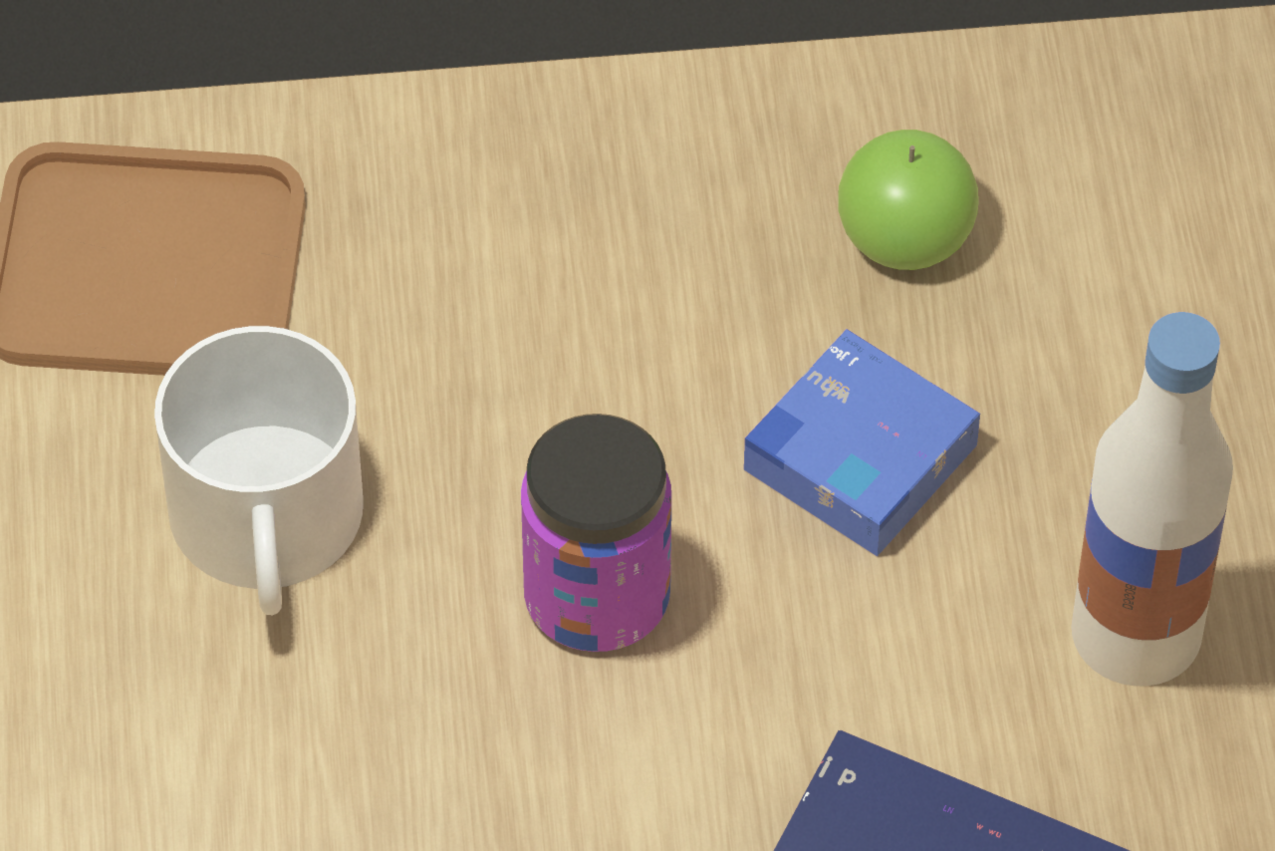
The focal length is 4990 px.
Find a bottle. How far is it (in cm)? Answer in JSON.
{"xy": [1155, 515], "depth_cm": 215.3}
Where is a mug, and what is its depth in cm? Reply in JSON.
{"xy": [260, 458], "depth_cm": 233.1}
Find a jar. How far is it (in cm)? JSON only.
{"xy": [597, 532], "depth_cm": 219.3}
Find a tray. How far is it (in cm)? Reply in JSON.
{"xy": [141, 252], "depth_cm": 239.9}
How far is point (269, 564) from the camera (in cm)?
222.6
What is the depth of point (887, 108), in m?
2.453
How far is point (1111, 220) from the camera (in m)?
2.415
